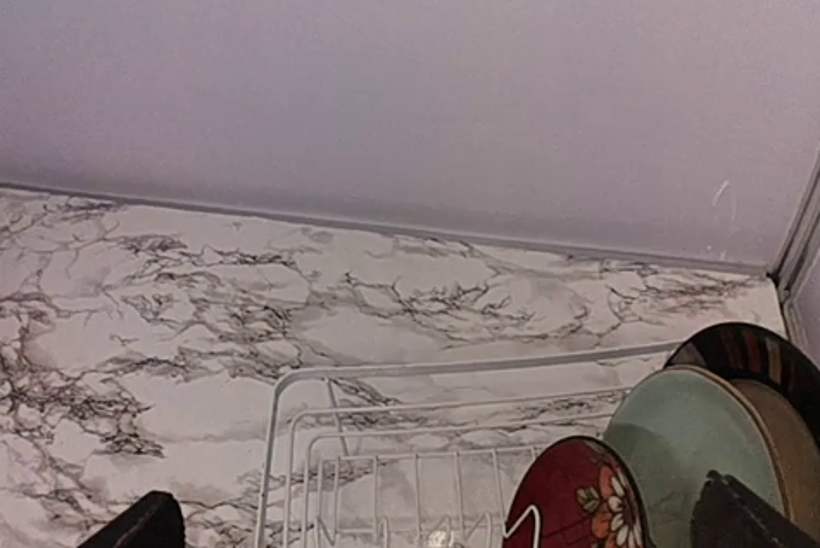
1. The rack at x=396, y=465 is fixed in place; which horizontal direction should the pale green plate at x=682, y=424 be shifted to reach it?
Left.
2. Does the red patterned plate at x=575, y=509 appear to the left or to the right of the rack at x=396, y=465 in the frame?
Right.
3. is the pale green plate at x=682, y=424 down or up from the red patterned plate at x=575, y=509 in the frame
Up.
